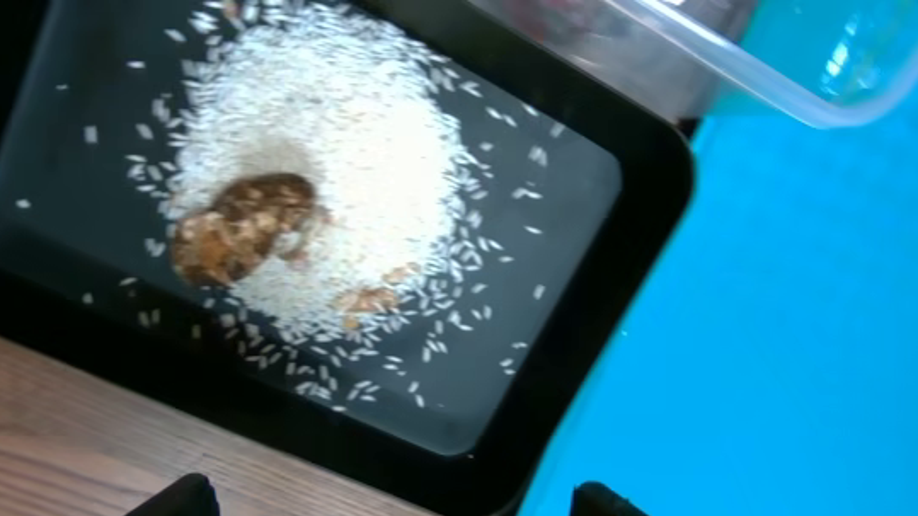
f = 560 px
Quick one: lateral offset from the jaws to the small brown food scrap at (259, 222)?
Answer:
left 5.3 cm
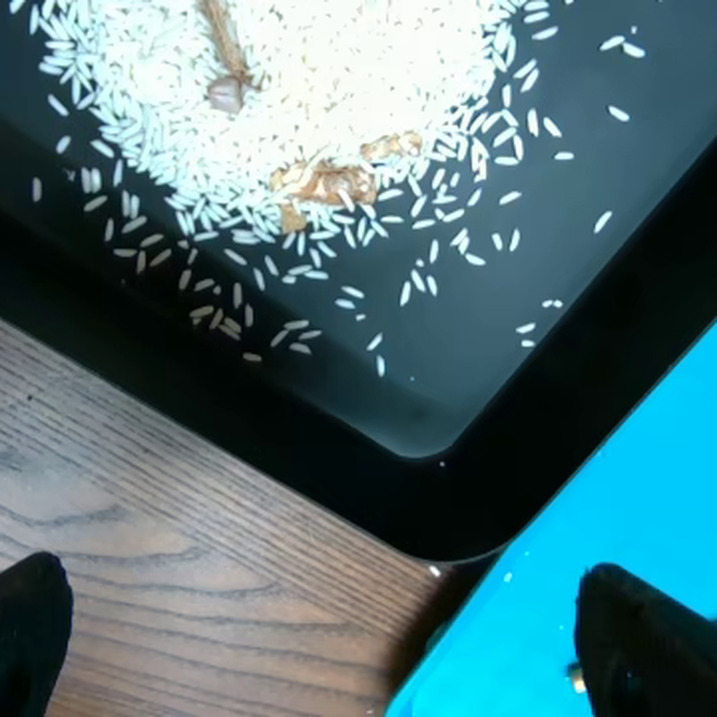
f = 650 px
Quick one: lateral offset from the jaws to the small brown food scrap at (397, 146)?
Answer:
right 1.9 cm
